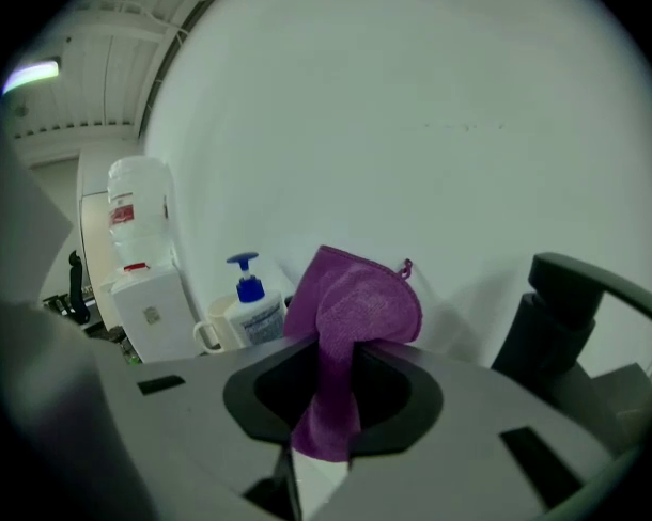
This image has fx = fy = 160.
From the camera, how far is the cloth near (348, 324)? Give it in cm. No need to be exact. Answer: 9 centimeters.
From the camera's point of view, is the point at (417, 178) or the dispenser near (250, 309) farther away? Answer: The dispenser near (250, 309).
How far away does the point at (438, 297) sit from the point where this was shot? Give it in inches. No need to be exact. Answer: 5 inches.
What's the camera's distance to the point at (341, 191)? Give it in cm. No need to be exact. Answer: 14 centimeters.
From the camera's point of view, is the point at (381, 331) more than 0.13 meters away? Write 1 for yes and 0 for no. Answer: 0
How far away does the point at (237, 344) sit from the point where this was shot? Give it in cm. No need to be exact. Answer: 18 centimeters.
